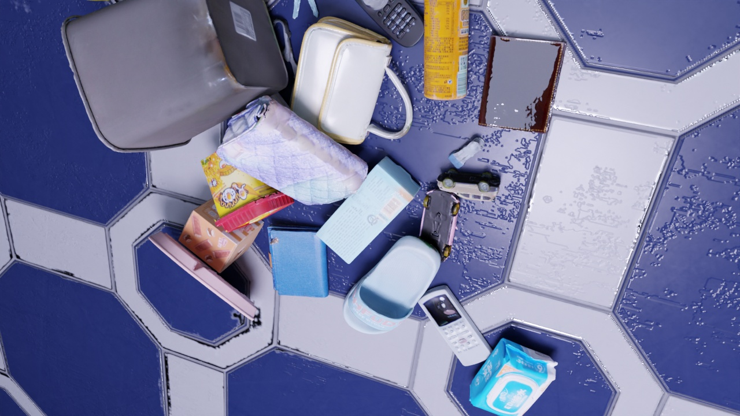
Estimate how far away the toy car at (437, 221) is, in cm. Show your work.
Opposite edges: (454, 195), (441, 259)
True size ≈ 10.1 cm
Size in pixels = √((454 - 441)² + (259 - 195)²) = 65 px
Focal length ≈ 530 px
Distance from the camera = focal length × true size / size in pixels = 530 × 10.1 / 65 = 82.4 cm
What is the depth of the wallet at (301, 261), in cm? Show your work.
Opposite edges: (298, 227), (298, 296)
True size ≈ 12.0 cm
Size in pixels = 296 - 227 = 69 px
Distance from the camera = focal length × true size / size in pixels = 530 × 12.0 / 69 = 92.2 cm
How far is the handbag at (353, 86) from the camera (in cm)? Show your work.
Opposite edges: (345, 20), (345, 144)
True size ≈ 17.8 cm
Size in pixels = 144 - 20 = 124 px
Distance from the camera = focal length × true size / size in pixels = 530 × 17.8 / 124 = 76.1 cm
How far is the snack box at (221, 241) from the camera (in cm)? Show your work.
Opposite edges: (260, 221), (218, 273)
True size ≈ 11.7 cm
Size in pixels = √((260 - 218)² + (273 - 221)²) = 67 px
Distance from the camera = focal length × true size / size in pixels = 530 × 11.7 / 67 = 92.6 cm
